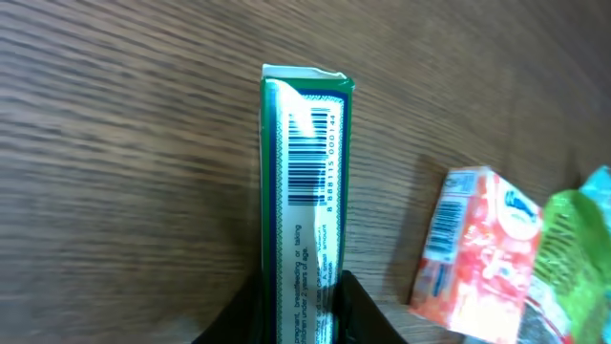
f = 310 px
- Depth of the spot at [246, 210] from the viewer, in inches? Answer in a sentence.
- It's about 4.1 inches away.
- I want to know how far the spot at [210, 74] is from the pink pack at [477, 253]. Answer in inches. Answer in a sentence.
- The distance is about 5.1 inches.
- Along the optical axis, what's the offset from the pink pack at [477, 253] to the spot at [443, 99], in inches? Tell me briefly.
- 1.1 inches, approximately.
- The spot at [78, 222] or the spot at [592, 184], farther from camera? Answer in a sentence.
- The spot at [592, 184] is the more distant one.
- Find the depth of the spot at [127, 303]. Answer in inches. Tell me briefly.
- Looks like 3.4 inches.
- Tell me how far into the scene the spot at [210, 74] sits, measured from the camera. Answer in inches. Answer in a sentence.
- That's 3.9 inches.
- At what distance from the camera does the spot at [161, 31] appear, in inches? Tell me briefly.
- Around 3.6 inches.
